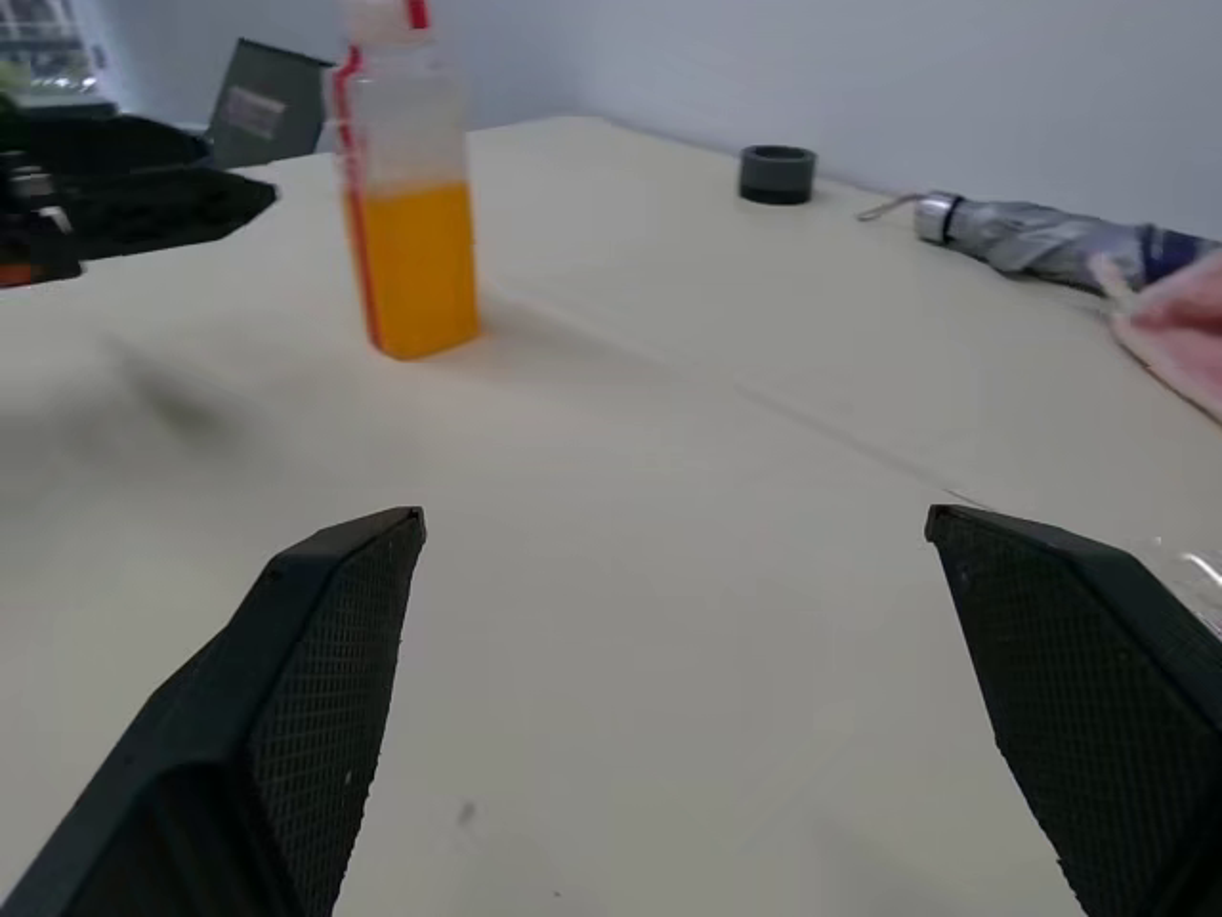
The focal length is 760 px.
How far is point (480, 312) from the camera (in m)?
0.45
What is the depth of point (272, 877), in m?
0.06
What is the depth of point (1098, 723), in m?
0.07
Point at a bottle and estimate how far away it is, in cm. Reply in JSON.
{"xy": [396, 100], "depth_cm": 33.1}
